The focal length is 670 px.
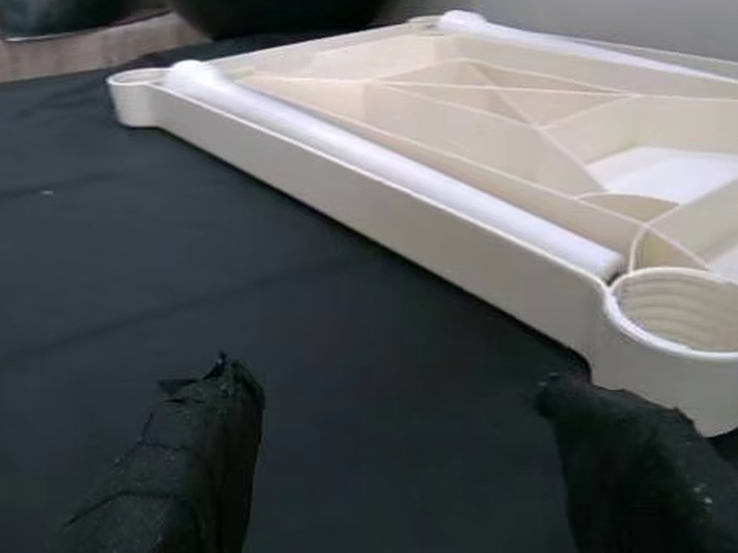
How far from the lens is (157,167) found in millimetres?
464

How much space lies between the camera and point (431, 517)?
0.632 feet

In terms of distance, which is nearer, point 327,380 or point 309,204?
point 327,380

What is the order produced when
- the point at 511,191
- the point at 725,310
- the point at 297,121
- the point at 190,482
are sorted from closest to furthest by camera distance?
the point at 190,482 < the point at 725,310 < the point at 511,191 < the point at 297,121

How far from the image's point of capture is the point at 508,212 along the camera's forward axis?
0.289m

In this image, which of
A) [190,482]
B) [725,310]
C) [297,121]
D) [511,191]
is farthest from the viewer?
[297,121]

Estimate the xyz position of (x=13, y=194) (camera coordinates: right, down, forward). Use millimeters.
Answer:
(-228, -52, 431)

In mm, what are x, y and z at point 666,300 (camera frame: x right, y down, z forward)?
(103, 9, 232)

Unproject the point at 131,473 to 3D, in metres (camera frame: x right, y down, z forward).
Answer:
(-0.025, 0.021, 0.068)

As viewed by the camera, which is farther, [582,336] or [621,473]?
[582,336]

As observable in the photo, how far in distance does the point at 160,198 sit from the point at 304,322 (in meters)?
0.176

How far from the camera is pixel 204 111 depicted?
1.571 feet

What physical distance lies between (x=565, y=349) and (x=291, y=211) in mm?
187

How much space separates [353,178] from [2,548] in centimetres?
22.8

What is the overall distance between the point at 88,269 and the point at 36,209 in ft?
0.334

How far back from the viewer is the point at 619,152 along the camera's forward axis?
430 millimetres

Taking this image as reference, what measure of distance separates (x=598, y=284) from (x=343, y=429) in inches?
4.09

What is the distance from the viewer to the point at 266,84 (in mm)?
528

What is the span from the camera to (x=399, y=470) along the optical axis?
210mm

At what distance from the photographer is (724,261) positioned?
265 mm

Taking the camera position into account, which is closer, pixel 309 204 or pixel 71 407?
pixel 71 407

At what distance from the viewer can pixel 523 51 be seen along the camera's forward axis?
573 mm

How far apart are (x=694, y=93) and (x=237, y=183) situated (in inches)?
12.18
